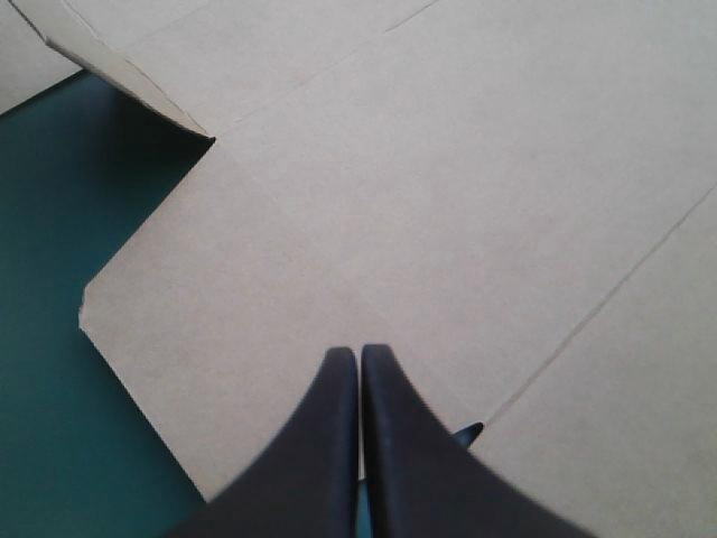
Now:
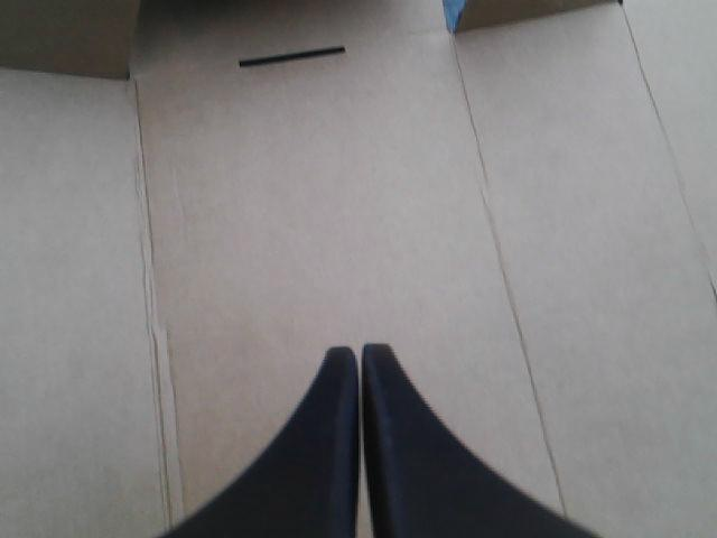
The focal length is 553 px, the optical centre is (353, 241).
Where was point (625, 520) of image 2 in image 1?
[566, 341]
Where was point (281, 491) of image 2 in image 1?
on the gripper
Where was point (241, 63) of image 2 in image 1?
out of view
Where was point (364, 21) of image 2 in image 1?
out of view
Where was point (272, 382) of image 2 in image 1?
[198, 252]
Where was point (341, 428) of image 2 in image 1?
on the gripper
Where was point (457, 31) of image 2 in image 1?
out of view
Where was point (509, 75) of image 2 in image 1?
out of view
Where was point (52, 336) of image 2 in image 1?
out of view
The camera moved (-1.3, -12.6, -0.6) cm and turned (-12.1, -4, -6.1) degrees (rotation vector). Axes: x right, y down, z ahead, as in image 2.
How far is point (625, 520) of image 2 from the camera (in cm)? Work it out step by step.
Same point in image 1: (566, 341)
Lens distortion: small
Without the rotation = (566, 341) rotated by (12.1, 4, 6.1) degrees = (601, 249)
Disparity in y = 249 - 520 = -271 px
Pixels from centre = 249 - 241 = 8 px
Depth = (focal length * move down - pixels from centre * move ahead) / disparity = (553 * (-12.6) - 8 * (-0.6)) / (-271) = (-6967.8 - (-4.8)) / (-271) = -6963 / (-271) = 25.7 cm
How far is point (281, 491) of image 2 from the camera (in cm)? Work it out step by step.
Same point in image 1: it moves with the camera, so can't triangulate
Estimated depth ≈ 6.8 cm
